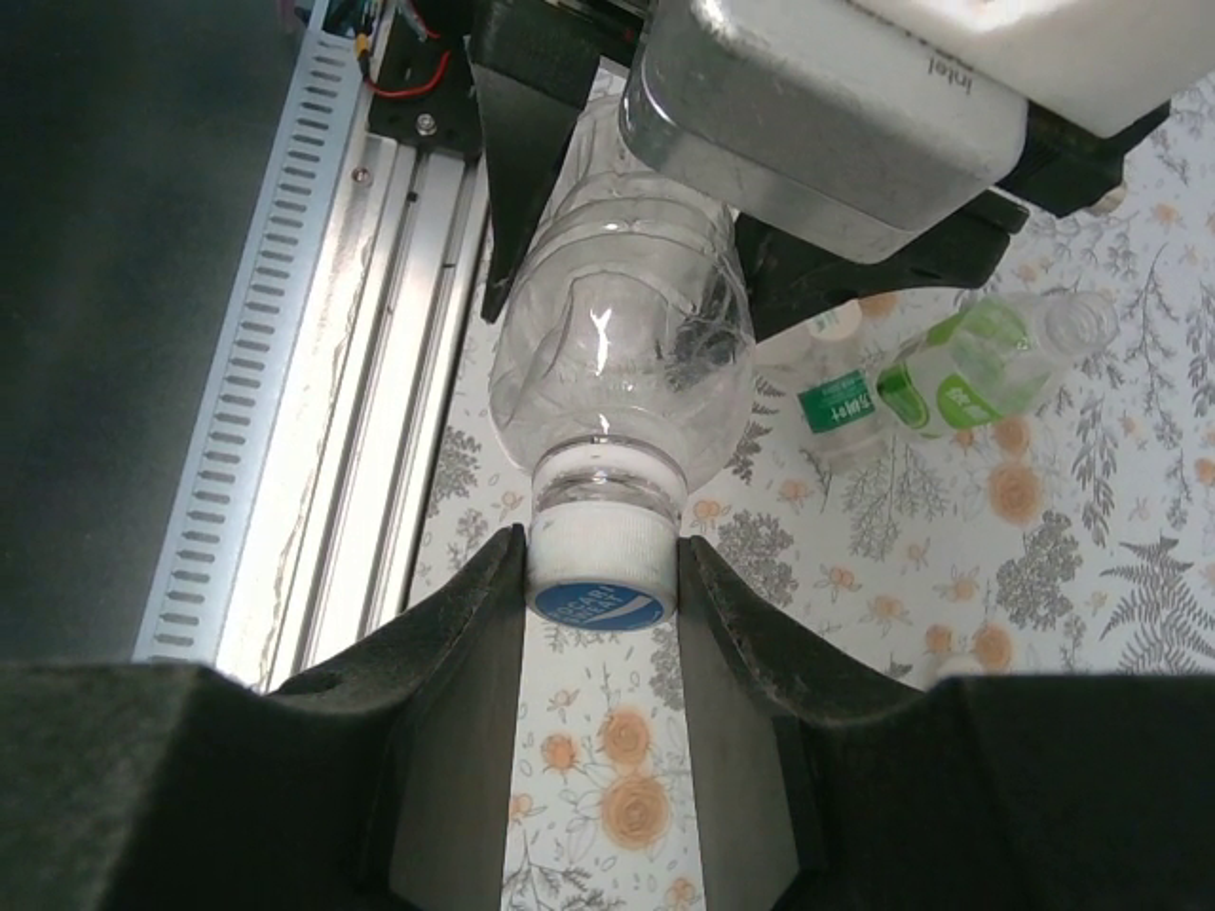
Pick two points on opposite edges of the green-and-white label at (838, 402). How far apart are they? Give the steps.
True size ≈ 3.9 cm
Edges: (806, 416), (867, 390)
Size in the image = sqrt((867 - 806)^2 + (416 - 390)^2) = 66 px
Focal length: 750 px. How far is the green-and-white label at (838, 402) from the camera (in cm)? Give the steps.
Distance from the camera = focal length * true size / size in the image = 750 * 3.9 / 66 = 44.3 cm
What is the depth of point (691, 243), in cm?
16.4
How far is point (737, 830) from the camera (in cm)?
8.0
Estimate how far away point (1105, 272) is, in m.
0.551
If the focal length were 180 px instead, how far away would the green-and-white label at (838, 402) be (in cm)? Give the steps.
Distance from the camera = focal length * true size / size in the image = 180 * 3.9 / 66 = 10.6 cm
